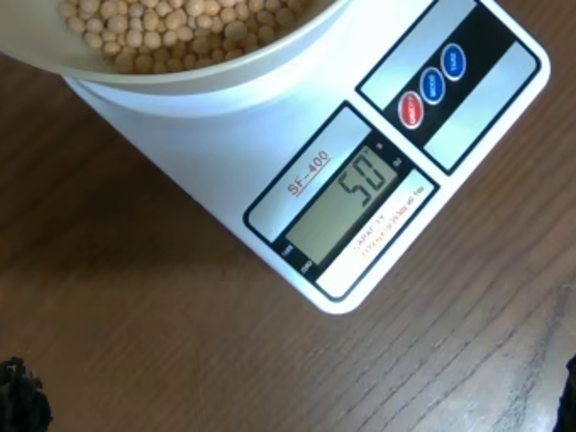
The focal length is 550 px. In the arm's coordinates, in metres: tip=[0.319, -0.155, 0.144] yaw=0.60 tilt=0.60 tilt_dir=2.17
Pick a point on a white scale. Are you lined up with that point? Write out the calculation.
White scale: pixel (344, 146)
Going straight down, the gripper lands at: (304, 330)
Gap right in the image ≈ 0.017 m
Gap up in the image ≈ 0.079 m
Image right, in the arm's axes = (cos(yaw), sin(yaw)) = (cos(0.60), sin(0.60)) = (0.825, 0.565)
Image up, in the arm's axes = (-sin(yaw), cos(yaw)) = (-0.565, 0.825)
Move = gap right × image right + gap up × image up = 0.017 × (0.825, 0.565) + 0.079 × (-0.565, 0.825) = (-0.031, 0.075) m
Target = tip + move = (0.319, -0.155) + (-0.031, 0.075) = (0.288, -0.080) m
Length of the move = √((-0.031)² + 0.075²) = 0.081 m
Lined up (within 0.02 m)? 0.081 ≥ 0.02, so no
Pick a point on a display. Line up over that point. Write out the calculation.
Display: pixel (363, 182)
Going straight down, the gripper lands at: (304, 330)
Gap right in the image ≈ 0.025 m
Gap up in the image ≈ 0.064 m
Image right, in the arm's axes = (cos(yaw), sin(yaw)) = (cos(0.60), sin(0.60)) = (0.825, 0.565)
Image up, in the arm's axes = (-sin(yaw), cos(yaw)) = (-0.565, 0.825)
Move = gap right × image right + gap up × image up = 0.025 × (0.825, 0.565) + 0.064 × (-0.565, 0.825) = (-0.016, 0.067) m
Target = tip + move = (0.319, -0.155) + (-0.016, 0.067) = (0.303, -0.088) m
Length of the move = √((-0.016)² + 0.067²) = 0.069 m
Lined up already (within 0.02 m)? 0.069 ≥ 0.02, so no
